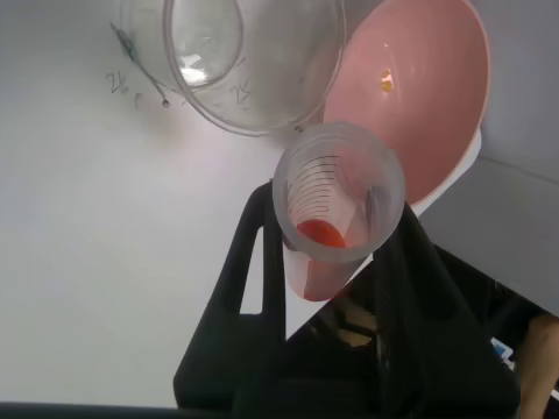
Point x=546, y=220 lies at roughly 15.9 in from the camera.
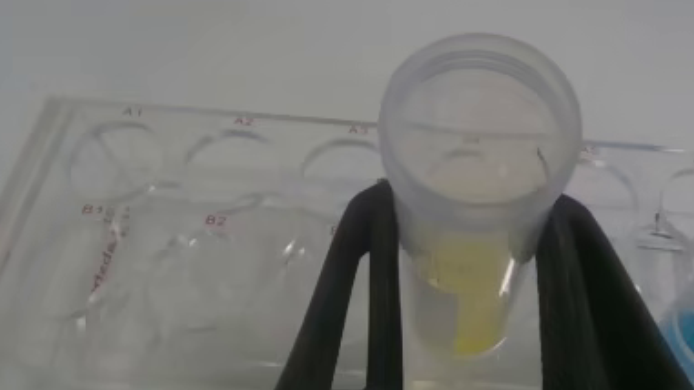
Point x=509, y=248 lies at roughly 4.4 in from the camera.
